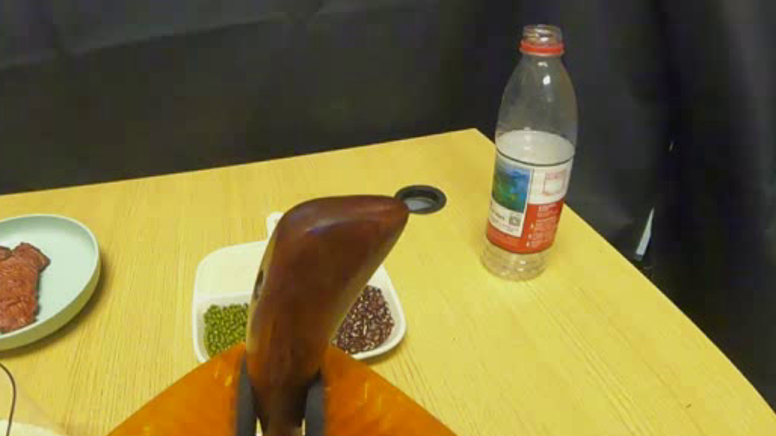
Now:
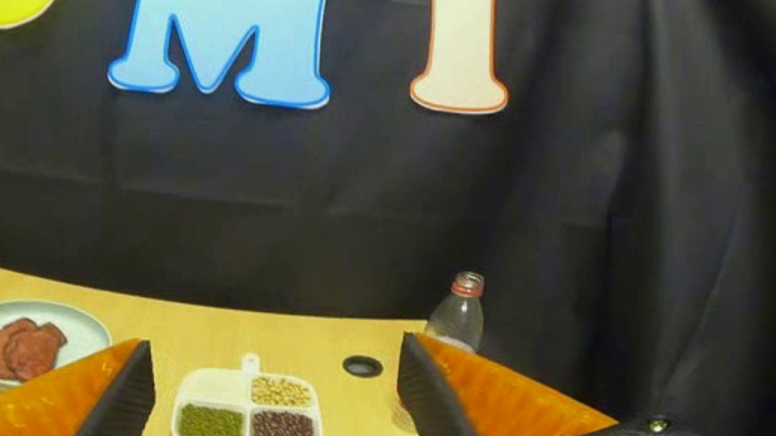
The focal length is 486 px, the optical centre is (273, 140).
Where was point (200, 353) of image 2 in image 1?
[214, 231]
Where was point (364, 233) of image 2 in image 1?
[374, 43]
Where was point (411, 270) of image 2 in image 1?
[442, 67]
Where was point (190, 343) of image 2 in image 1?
[200, 221]
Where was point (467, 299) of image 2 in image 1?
[547, 62]
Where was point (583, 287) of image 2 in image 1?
[643, 71]
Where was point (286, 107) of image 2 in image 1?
out of view
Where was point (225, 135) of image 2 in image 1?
out of view
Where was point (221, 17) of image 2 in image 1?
out of view
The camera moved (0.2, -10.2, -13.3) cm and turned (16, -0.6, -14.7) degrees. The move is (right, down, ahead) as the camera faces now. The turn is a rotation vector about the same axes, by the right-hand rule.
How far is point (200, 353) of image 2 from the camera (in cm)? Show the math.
Match in image 1: (214, 231)
Lens distortion: too large to triangulate
Depth by eye ≈ 57.1 cm
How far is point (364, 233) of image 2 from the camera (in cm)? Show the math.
Match in image 1: (374, 43)
Lens distortion: too large to triangulate
Depth by eye ≈ 76.0 cm
